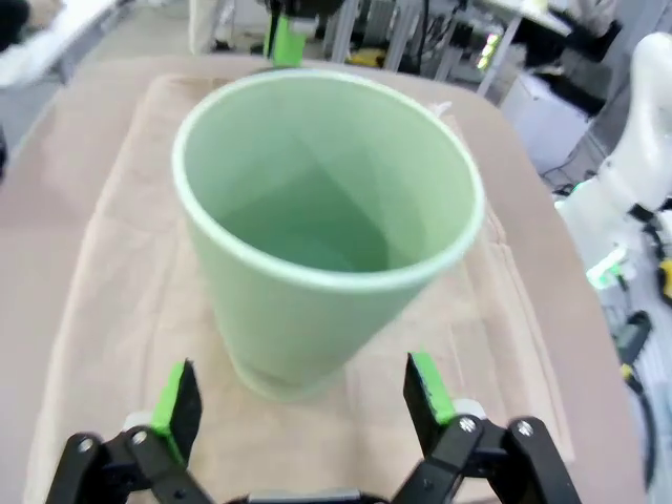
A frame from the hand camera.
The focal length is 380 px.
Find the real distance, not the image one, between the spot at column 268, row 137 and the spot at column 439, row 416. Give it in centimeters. 11.1 cm
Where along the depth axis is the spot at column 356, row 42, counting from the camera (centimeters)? 205.0 cm
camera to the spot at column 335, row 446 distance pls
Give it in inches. 7.9 in
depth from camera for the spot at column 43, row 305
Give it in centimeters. 21.6 cm
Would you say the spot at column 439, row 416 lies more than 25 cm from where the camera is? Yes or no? No
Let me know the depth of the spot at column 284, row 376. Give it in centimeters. 16.3 cm
